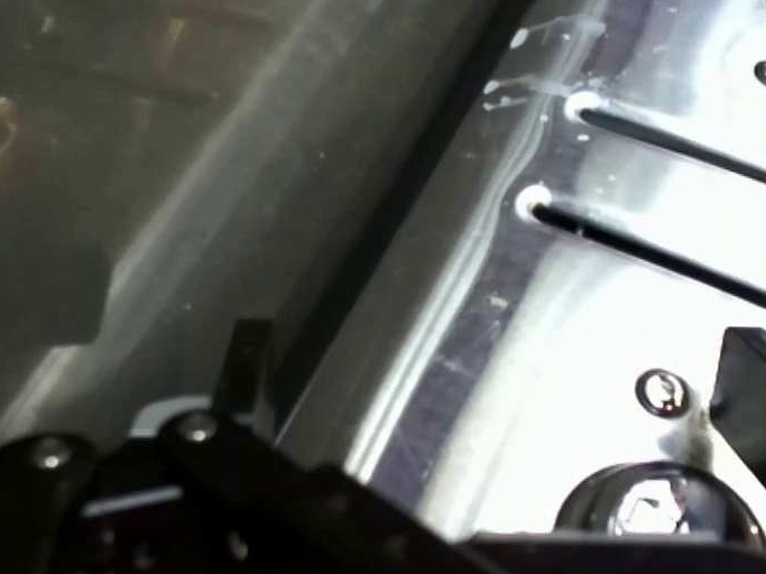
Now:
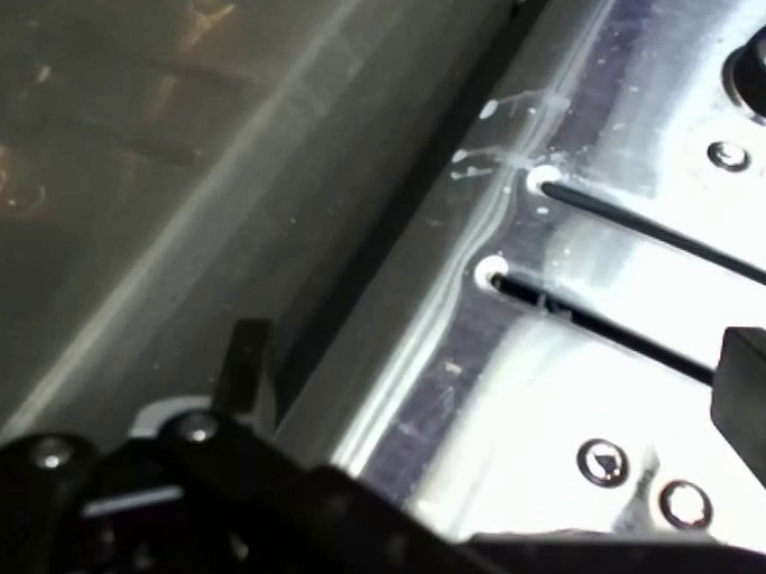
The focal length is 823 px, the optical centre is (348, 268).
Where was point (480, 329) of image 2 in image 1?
[523, 260]
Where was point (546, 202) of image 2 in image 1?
[586, 129]
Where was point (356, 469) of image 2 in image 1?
[393, 416]
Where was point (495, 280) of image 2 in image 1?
[536, 211]
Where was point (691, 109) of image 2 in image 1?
[732, 27]
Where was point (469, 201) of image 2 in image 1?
[504, 131]
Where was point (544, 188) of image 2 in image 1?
[583, 115]
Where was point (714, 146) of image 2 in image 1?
[761, 64]
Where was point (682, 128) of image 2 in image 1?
[724, 47]
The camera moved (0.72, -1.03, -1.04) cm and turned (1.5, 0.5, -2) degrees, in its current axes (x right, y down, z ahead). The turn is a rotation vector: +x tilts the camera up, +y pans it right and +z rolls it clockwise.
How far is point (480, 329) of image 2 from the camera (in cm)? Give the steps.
Same point in image 1: (523, 260)
Lens distortion: small
With the camera's turn undone = (523, 260) rotated by (-1.5, -0.5, 2) degrees = (515, 288)
Parallax in y = 288 − 329 = -41 px
Pixels from centre = 288 − 268 = 20 px
Depth = (focal length × move down − pixels from centre × move ahead) ÷ parallax = (823 × (-1.03) − 20 × (-1.04)) ÷ (-41) = (-847.69 − (-20.8)) ÷ (-41) = -826.89 ÷ (-41) = 20.2 cm
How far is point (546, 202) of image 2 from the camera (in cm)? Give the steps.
Same point in image 1: (586, 129)
Lens distortion: small
With the camera's turn undone = (586, 129) rotated by (-1.5, -0.5, 2) degrees = (582, 160)
Parallax in y = 160 − 202 = -42 px
Pixels from centre = 160 − 268 = -108 px
Depth = (focal length × move down − pixels from centre × move ahead) ÷ parallax = (823 × (-1.03) − (-108) × (-1.04)) ÷ (-42) = (-847.69 − 112.32) ÷ (-42) = -960.01 ÷ (-42) = 22.9 cm
